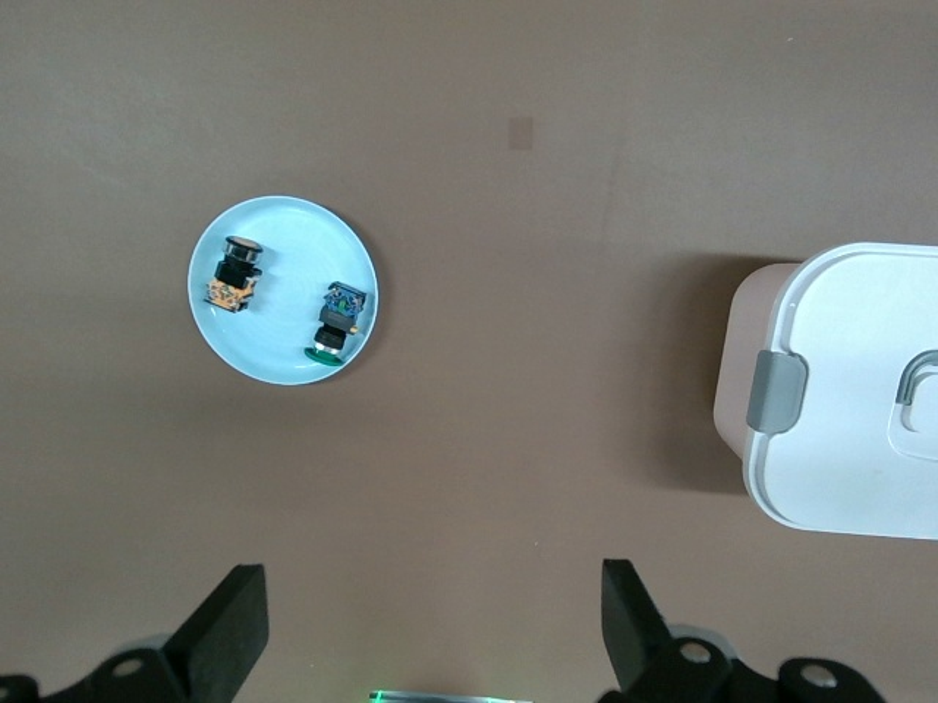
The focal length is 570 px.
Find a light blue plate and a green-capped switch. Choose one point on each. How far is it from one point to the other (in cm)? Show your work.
Light blue plate: at (286, 213), depth ≈ 55.2 cm
Green-capped switch: at (339, 314), depth ≈ 54.7 cm
Offset in the image plane ≈ 11.2 cm
Depth offset = 55.2 - 54.7 = 0.5 cm
Total distance = sqrt(offset in the image plane^2 + depth offset^2) = sqrt(11.2^2 + 0.5^2) = 11.2 cm
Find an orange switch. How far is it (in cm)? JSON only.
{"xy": [236, 277], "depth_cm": 54.0}
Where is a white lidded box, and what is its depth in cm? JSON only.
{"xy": [850, 397], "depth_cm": 44.2}
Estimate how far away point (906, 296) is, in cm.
42.4
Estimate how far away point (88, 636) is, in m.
0.656
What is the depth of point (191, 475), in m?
0.613
